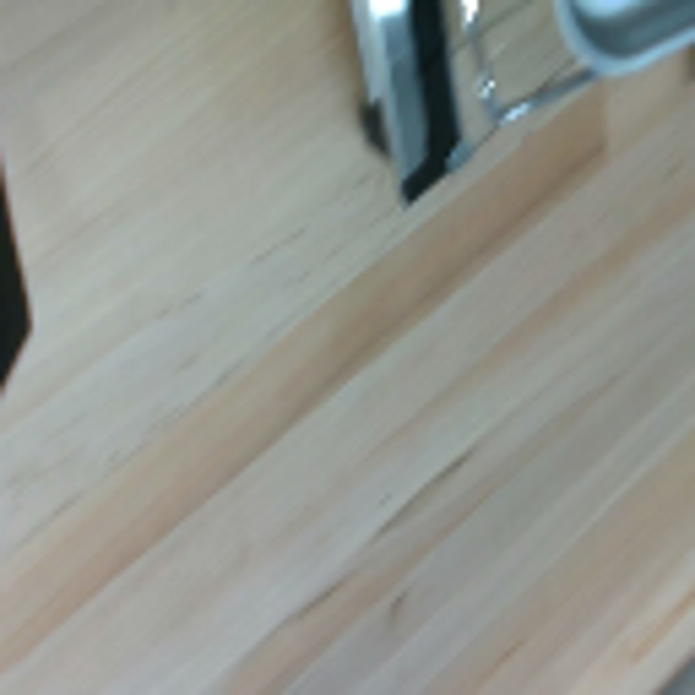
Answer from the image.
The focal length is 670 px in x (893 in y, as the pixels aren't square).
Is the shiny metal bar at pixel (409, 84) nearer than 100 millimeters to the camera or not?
No.
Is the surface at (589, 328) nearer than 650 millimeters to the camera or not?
Yes.
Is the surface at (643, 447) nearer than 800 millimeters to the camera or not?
Yes.
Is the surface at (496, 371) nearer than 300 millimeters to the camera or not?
No.
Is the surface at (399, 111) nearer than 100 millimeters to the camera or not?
No.
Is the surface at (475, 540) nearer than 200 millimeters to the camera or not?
No.
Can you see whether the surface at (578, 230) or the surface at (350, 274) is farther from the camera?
The surface at (578, 230).
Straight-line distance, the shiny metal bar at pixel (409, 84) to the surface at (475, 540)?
~225 millimeters.
